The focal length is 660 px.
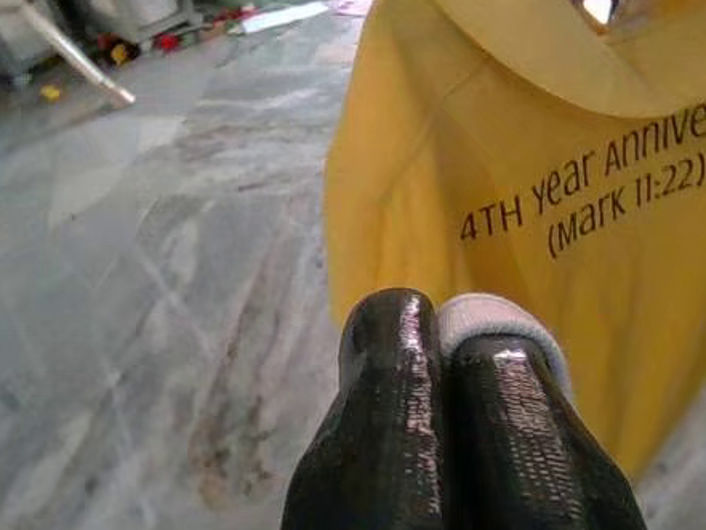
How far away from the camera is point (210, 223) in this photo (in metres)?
1.387

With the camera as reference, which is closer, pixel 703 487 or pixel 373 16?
pixel 373 16

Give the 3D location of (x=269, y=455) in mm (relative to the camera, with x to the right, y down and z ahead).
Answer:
(-121, 282, 964)

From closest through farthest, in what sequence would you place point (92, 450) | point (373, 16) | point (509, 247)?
point (373, 16)
point (509, 247)
point (92, 450)

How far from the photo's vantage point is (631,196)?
379 mm

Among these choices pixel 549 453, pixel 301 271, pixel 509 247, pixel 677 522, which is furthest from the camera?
pixel 301 271

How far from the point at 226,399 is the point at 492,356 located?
1.016m

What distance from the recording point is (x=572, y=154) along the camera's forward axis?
0.342 metres

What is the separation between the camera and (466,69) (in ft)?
0.960

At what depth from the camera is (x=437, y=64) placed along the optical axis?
288 mm

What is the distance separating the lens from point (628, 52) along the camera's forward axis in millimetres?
334

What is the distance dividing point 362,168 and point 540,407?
24.7 cm

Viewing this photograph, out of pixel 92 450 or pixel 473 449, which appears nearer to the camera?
pixel 473 449

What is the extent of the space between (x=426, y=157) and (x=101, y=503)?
0.848 m

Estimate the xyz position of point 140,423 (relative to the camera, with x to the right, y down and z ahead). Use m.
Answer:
(-0.332, 0.249, 1.038)

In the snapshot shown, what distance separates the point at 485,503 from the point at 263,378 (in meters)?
1.032

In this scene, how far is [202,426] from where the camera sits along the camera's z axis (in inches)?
40.01

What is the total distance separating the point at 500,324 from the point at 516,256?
28.9cm

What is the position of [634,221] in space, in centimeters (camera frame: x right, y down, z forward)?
(17.4, -2.7, 39.1)

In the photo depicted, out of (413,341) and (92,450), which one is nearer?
(413,341)

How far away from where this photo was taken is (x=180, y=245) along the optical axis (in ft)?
4.415

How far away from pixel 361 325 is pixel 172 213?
1.404 meters

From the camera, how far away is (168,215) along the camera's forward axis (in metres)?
1.424
